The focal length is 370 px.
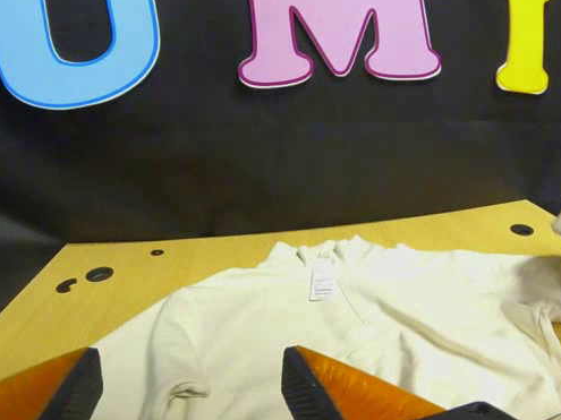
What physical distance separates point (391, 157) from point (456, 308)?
1.036ft

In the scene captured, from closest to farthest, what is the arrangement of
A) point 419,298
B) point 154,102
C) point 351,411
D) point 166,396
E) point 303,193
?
1. point 351,411
2. point 166,396
3. point 419,298
4. point 154,102
5. point 303,193

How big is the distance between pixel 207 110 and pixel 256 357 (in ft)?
1.34

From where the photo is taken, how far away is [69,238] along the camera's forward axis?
66.0cm

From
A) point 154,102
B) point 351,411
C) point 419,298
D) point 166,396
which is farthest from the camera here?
point 154,102

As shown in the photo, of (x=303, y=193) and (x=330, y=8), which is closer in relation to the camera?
(x=330, y=8)

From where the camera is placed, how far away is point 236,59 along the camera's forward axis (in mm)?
503

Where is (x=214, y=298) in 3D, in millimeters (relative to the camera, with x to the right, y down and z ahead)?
(-81, 131, 453)

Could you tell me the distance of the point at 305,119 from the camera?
56.1cm

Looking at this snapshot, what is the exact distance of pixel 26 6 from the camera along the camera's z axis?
399 mm

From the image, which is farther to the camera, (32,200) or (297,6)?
(32,200)

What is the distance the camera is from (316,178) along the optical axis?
0.63 m

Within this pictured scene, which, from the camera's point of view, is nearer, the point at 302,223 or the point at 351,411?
the point at 351,411

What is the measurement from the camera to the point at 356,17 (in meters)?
0.48

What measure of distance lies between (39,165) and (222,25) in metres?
0.44

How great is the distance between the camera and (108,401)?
12.34 inches

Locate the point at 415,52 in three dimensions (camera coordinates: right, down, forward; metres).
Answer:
(0.238, -0.282, 0.520)

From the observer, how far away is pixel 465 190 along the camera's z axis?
682mm

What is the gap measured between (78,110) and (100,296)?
35.2 centimetres

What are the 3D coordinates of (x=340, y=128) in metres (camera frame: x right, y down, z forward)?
(0.103, -0.148, 0.577)

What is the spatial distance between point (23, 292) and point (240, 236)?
0.43 metres

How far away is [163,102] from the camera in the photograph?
0.52m

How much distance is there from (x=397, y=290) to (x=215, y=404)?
0.897ft
